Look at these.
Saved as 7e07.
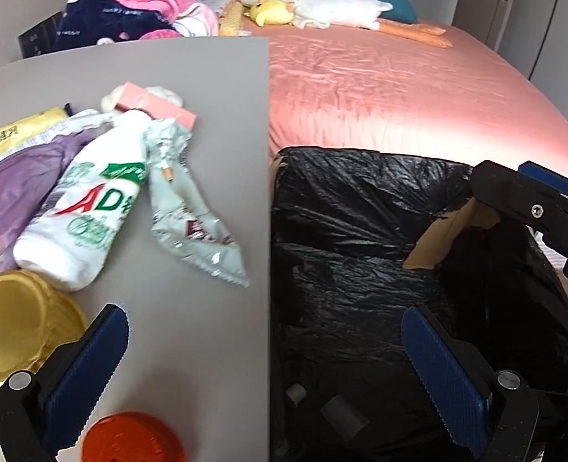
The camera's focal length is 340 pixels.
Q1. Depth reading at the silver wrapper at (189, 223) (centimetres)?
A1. 19

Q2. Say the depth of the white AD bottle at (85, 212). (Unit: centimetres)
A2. 17

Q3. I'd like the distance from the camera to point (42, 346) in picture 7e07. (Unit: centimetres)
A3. 12

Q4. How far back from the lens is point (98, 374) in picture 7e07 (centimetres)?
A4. 8

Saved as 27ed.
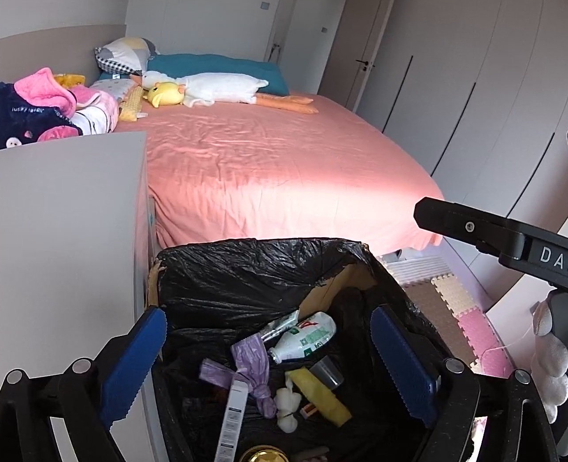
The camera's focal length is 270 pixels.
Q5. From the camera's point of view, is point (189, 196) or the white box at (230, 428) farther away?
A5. point (189, 196)

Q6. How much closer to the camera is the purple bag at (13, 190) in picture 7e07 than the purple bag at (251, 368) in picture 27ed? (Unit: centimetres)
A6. 27

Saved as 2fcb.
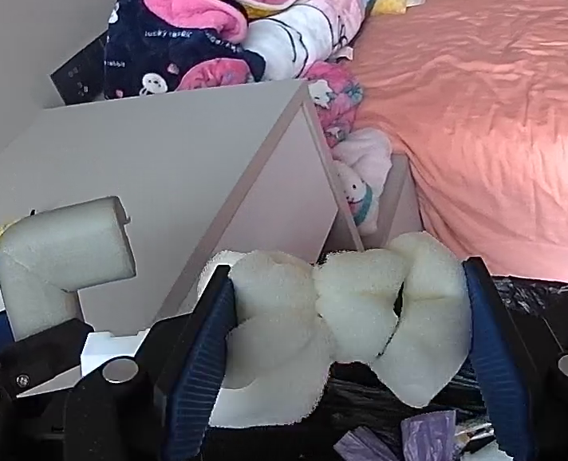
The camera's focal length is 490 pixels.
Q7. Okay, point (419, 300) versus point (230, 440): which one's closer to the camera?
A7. point (419, 300)

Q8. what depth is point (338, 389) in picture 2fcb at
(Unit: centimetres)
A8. 50

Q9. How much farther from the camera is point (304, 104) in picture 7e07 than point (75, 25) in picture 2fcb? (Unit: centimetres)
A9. 12

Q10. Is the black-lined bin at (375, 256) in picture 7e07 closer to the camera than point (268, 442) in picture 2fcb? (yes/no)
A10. No

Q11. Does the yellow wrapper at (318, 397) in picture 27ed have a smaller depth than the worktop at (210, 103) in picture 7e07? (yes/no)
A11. No

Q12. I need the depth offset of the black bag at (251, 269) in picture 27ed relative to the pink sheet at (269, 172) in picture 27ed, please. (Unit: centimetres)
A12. -58

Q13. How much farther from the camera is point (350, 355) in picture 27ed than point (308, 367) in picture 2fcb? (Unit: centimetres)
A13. 34

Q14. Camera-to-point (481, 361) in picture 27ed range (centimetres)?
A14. 109

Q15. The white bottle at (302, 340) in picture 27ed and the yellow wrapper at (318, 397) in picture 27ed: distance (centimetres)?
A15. 11

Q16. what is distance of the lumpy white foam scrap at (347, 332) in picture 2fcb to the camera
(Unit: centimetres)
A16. 11

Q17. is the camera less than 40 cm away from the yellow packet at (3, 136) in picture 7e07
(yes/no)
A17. Yes

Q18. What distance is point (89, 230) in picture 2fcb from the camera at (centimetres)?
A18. 18

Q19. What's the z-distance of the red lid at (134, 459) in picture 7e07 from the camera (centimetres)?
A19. 10

